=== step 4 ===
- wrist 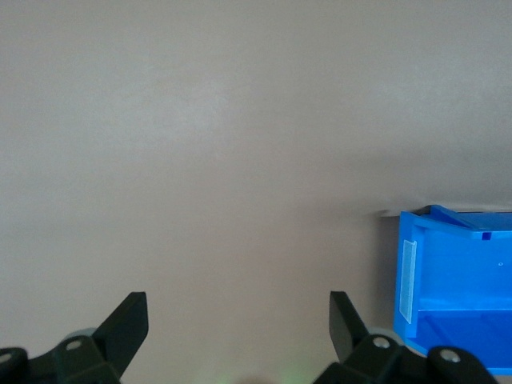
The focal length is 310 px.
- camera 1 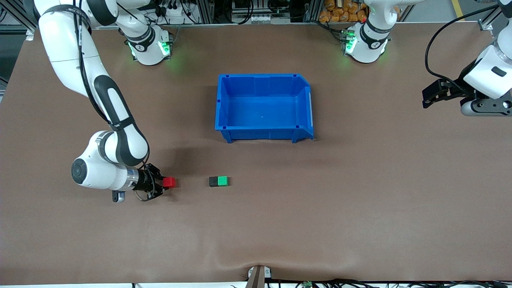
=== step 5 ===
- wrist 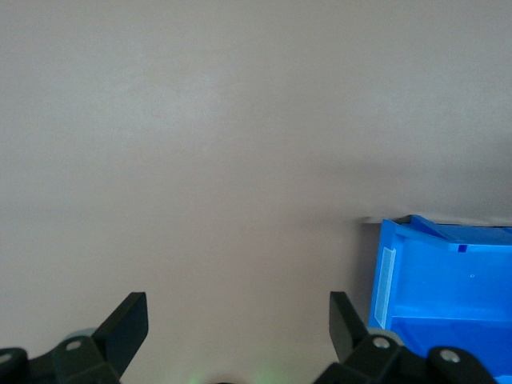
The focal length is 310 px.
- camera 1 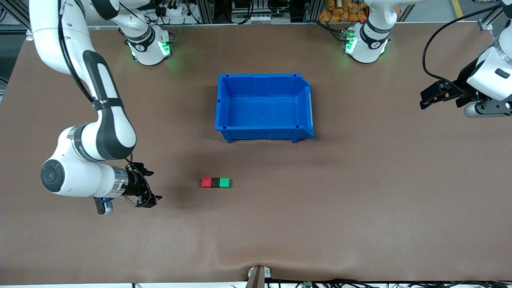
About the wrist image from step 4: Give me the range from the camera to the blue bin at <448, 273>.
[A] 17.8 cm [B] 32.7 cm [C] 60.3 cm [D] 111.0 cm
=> [C]
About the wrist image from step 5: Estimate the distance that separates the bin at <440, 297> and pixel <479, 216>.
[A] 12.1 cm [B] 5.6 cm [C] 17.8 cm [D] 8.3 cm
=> [C]
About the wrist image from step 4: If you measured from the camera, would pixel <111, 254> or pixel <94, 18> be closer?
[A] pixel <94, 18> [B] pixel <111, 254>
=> [A]
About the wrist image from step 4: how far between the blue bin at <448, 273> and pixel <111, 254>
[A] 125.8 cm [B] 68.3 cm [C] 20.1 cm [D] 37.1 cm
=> [B]
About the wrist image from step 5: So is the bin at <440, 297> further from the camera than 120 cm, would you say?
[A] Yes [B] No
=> [B]
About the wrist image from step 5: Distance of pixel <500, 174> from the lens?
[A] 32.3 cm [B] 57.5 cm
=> [B]
